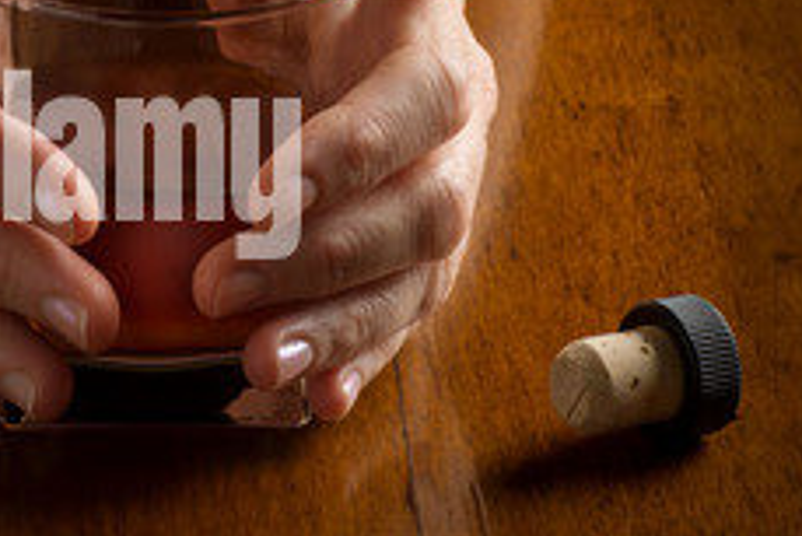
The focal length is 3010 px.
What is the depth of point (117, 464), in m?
0.60
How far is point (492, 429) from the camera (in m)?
0.61
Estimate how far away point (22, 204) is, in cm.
56.4
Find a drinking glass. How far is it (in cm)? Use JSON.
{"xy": [162, 89], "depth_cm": 55.8}
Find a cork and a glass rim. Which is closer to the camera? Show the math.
Cork: at (618, 380), depth ≈ 59.1 cm
Glass rim: at (152, 15), depth ≈ 53.5 cm
Depths: 53.5 < 59.1
Closer to the camera: glass rim
